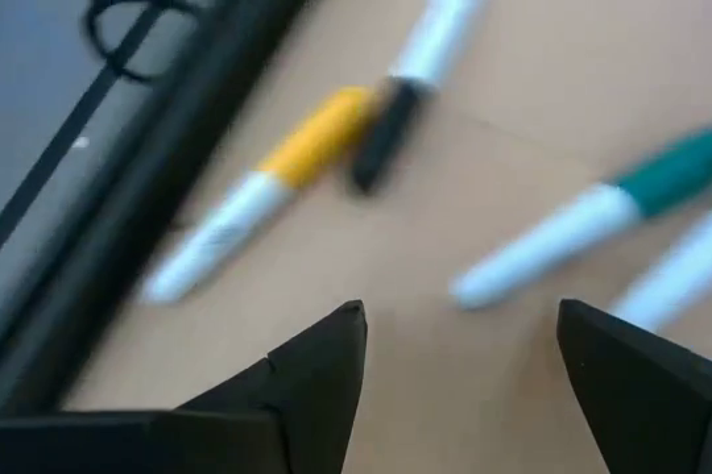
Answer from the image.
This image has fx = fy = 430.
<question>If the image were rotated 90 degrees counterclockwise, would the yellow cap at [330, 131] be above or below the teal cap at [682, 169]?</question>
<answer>below</answer>
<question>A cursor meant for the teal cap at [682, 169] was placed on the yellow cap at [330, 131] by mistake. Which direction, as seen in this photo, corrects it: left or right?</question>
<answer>right</answer>
